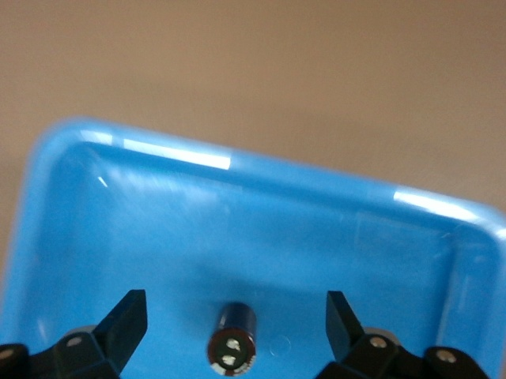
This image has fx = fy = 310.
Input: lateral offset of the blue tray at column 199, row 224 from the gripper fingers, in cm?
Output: 3 centimetres left
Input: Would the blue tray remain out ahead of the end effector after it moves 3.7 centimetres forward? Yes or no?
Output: yes
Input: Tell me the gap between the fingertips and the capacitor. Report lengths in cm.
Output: 2 centimetres
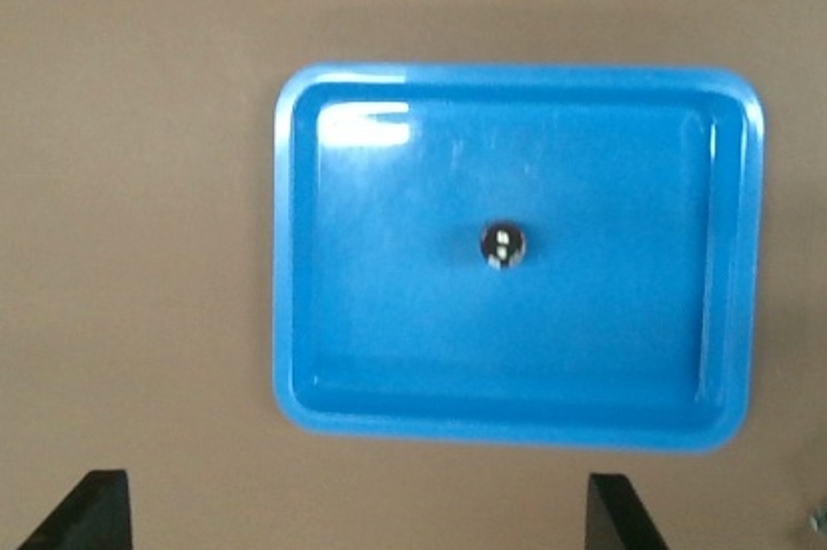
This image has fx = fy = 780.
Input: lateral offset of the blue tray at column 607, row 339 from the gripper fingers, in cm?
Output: 16 centimetres right
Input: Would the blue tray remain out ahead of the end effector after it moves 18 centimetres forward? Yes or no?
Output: yes
